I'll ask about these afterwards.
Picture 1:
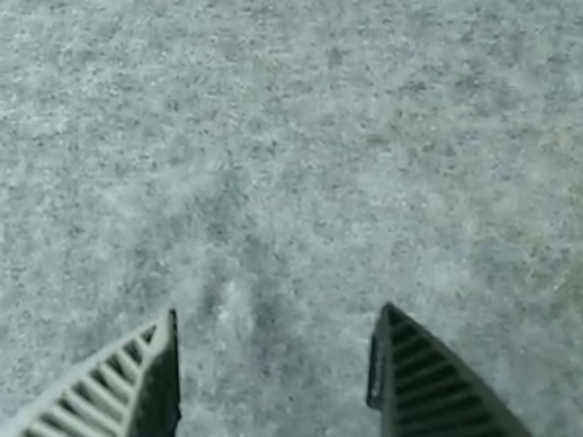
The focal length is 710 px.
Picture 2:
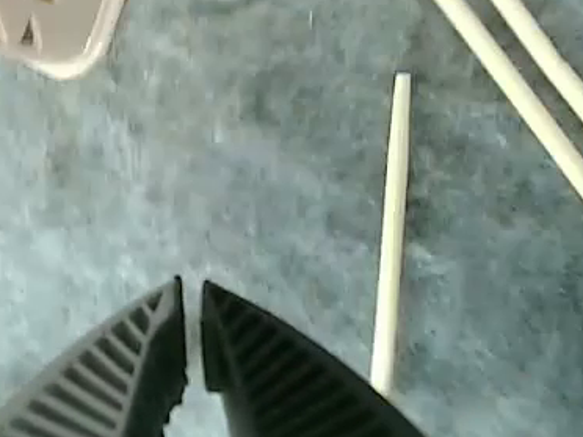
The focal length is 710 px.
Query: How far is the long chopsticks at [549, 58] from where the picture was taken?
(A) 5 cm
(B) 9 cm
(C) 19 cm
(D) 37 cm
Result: (C)
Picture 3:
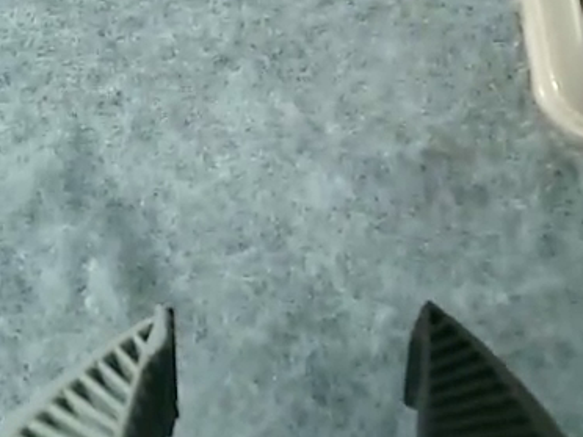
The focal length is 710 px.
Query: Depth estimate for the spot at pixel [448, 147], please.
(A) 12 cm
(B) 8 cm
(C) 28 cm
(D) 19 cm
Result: (D)
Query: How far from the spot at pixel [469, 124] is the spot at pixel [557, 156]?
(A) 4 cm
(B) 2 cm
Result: (B)
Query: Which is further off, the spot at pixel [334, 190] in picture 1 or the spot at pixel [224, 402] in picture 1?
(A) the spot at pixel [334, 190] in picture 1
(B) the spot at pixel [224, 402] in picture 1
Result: (A)
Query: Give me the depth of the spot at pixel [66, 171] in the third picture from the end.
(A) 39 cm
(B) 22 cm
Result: (B)
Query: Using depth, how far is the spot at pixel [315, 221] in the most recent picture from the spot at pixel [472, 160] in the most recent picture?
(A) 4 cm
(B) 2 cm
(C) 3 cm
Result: (A)
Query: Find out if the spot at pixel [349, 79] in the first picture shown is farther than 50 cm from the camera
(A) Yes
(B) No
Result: (B)
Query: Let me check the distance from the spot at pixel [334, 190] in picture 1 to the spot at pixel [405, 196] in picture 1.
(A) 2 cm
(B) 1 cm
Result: (A)
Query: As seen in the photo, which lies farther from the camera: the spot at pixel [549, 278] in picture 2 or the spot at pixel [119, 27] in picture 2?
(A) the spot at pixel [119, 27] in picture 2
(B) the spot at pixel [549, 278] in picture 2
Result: (A)
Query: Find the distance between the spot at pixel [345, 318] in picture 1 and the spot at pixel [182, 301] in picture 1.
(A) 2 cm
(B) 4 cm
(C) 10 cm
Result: (B)
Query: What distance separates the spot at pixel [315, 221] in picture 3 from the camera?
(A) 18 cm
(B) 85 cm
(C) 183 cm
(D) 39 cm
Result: (A)
